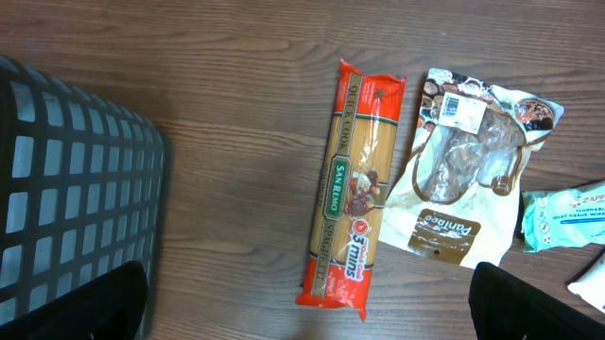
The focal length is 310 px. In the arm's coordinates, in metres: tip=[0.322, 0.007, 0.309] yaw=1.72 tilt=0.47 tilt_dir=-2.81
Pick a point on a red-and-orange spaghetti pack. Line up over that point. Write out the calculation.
Red-and-orange spaghetti pack: pixel (352, 198)
Going straight down, the gripper lands at: (324, 198)
Error right in the image ≈ 0.034 m
Error up in the image ≈ 0.001 m
Image right, in the arm's axes = (cos(yaw), sin(yaw)) = (cos(1.72), sin(1.72)) = (-0.149, 0.989)
Image up, in the arm's axes = (-sin(yaw), cos(yaw)) = (-0.989, -0.149)
Move = error right · image right + error up · image up = 0.034 · (-0.149, 0.989) + 0.001 · (-0.989, -0.149) = (-0.006, 0.033) m
Goal = tip + move = (0.322, 0.007) + (-0.006, 0.033) = (0.316, 0.040) m
Length of the move = √((-0.006)² + 0.033²) = 0.034 m
Lined up before the move (within 0.02 m)? 0.034 ≥ 0.02, so no
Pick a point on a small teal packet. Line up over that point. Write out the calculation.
Small teal packet: pixel (563, 215)
Going straight down, the gripper lands at: (324, 198)
Error right in the image ≈ 0.280 m
Error up in the image ≈ -0.016 m
Image right, in the arm's axes = (cos(yaw), sin(yaw)) = (cos(1.72), sin(1.72)) = (-0.149, 0.989)
Image up, in the arm's axes = (-sin(yaw), cos(yaw)) = (-0.989, -0.149)
Move = error right · image right + error up · image up = 0.280 · (-0.149, 0.989) + (-0.016) · (-0.989, -0.149) = (-0.026, 0.279) m
Goal = tip + move = (0.322, 0.007) + (-0.026, 0.279) = (0.296, 0.286) m
Length of the move = √((-0.026)² + 0.279²) = 0.280 m
Lined up before the move (within 0.02 m)? 0.280 ≥ 0.02, so no
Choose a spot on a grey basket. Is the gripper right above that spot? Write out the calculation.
Grey basket: pixel (82, 150)
Going straight down, the gripper lands at: (324, 198)
Error right in the image ≈ -0.189 m
Error up in the image ≈ 0.049 m
Image right, in the arm's axes = (cos(yaw), sin(yaw)) = (cos(1.72), sin(1.72)) = (-0.149, 0.989)
Image up, in the arm's axes = (-sin(yaw), cos(yaw)) = (-0.989, -0.149)
Move = error right · image right + error up · image up = -0.189 · (-0.149, 0.989) + 0.049 · (-0.989, -0.149) = (-0.020, -0.194) m
Goal = tip + move = (0.322, 0.007) + (-0.020, -0.194) = (0.302, -0.187) m
Length of the move = √((-0.020)² + (-0.194)²) = 0.195 m
Lined up (within 0.02 m)? 0.195 ≥ 0.02, so no
